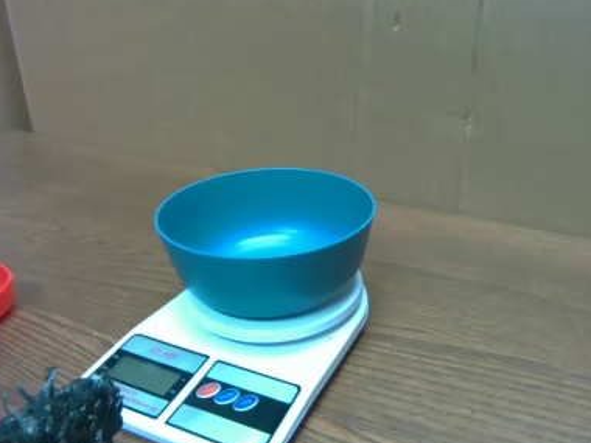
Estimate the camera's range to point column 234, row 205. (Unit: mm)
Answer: About 474 mm.
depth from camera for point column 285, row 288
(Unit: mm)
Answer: About 348 mm.
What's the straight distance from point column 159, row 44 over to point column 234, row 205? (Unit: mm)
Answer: About 416 mm.
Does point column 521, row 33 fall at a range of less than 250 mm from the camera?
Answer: No.
